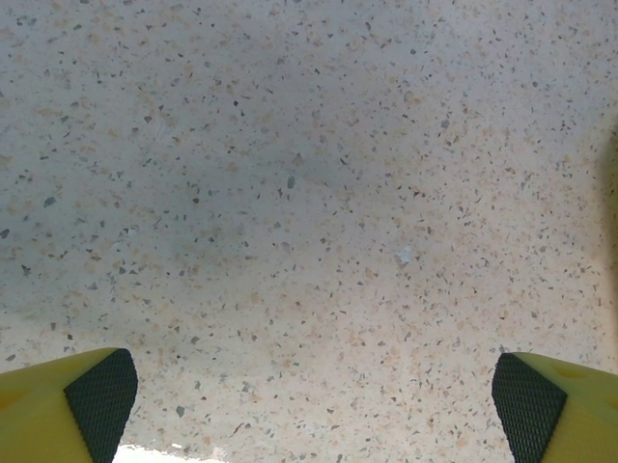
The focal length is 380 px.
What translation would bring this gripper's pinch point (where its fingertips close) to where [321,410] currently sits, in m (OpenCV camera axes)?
(0.004, 0.045, 0.072)

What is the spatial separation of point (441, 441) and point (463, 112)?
163mm

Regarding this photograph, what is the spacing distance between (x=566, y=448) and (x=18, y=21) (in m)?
0.213

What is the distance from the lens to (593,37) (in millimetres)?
215

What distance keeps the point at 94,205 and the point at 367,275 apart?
4.68 inches

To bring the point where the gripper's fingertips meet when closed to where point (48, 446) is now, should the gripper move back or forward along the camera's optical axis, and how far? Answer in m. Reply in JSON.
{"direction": "back", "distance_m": 0.027}

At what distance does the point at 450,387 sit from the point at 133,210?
0.166 metres

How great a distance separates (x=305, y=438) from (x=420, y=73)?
180 mm

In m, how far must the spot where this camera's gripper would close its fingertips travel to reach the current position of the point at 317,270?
0.077

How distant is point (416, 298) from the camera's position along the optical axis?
179 mm

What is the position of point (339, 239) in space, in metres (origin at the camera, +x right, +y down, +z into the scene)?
(0.014, 0.004, 0.171)

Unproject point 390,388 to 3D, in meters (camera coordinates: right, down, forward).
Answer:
(0.038, 0.073, 0.174)

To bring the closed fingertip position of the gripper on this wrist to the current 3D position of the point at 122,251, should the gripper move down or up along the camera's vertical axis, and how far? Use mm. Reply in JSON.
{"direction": "up", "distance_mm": 26}

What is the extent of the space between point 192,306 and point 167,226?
0.113ft

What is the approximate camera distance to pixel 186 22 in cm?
15.9

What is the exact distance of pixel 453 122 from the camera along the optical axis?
18.9 cm

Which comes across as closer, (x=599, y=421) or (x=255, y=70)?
(x=599, y=421)

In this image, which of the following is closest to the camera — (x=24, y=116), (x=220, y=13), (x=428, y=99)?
(x=24, y=116)

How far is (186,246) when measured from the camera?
0.155 metres

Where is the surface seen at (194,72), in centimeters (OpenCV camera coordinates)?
(-4.9, -6.7, 15.9)

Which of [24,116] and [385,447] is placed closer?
[24,116]

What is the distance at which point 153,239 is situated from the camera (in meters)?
0.152

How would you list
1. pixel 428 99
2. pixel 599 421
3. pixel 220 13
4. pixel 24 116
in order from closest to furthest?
pixel 599 421 < pixel 24 116 < pixel 220 13 < pixel 428 99

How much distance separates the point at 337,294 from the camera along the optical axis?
17.0 cm

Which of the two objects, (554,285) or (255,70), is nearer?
(255,70)

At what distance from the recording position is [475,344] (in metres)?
0.186

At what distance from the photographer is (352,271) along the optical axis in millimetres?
172
